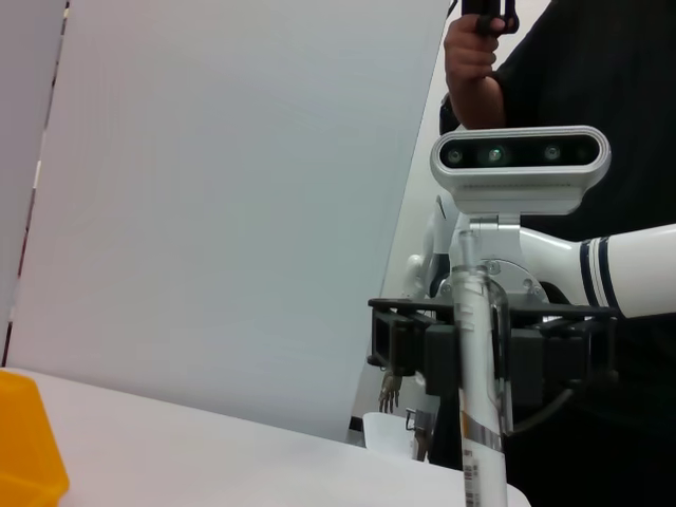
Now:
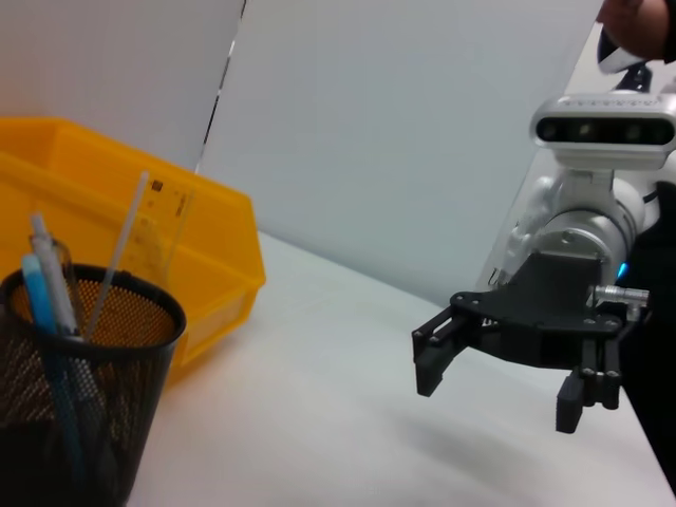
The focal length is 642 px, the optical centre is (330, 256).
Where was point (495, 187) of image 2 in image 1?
[356, 293]
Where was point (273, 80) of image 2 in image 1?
[90, 210]
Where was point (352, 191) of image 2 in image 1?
[201, 320]
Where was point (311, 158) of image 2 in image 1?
[147, 291]
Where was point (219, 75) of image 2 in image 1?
[23, 212]
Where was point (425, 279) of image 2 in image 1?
[298, 406]
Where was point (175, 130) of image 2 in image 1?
out of view
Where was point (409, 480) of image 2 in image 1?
out of view
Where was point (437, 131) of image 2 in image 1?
[285, 242]
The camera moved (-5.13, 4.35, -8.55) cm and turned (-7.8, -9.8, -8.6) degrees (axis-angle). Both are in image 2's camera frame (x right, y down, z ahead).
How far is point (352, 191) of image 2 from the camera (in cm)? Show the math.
Same point in image 1: (201, 320)
Lens distortion: small
With the camera's turn undone = (201, 320) rotated by (7.8, 9.8, 8.6) degrees = (311, 221)
Shift in x = 311 - 352 = -41 px
Pixels from centre = 311 - 330 = -19 px
Depth = (focal length * move right - pixels from centre * move ahead) / shift = (642 * (-5.13) - (-19) * (-8.55)) / (-41) = (-3293.46 - 162.45) / (-41) = -3455.91 / (-41) = 84.3 cm
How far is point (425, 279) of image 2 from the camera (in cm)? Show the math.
Same point in image 1: (298, 406)
Lens distortion: small
With the camera's turn undone = (298, 406) rotated by (7.8, 9.8, 8.6) degrees = (392, 318)
Shift in y = 318 - 279 = 39 px
Pixels from centre = 318 - 256 = 62 px
Depth = (focal length * move down - pixels from centre * move ahead) / shift = (642 * 4.35 - 62 * (-8.55)) / 39 = (2792.7 - (-530.1)) / 39 = 3322.8 / 39 = 85.2 cm
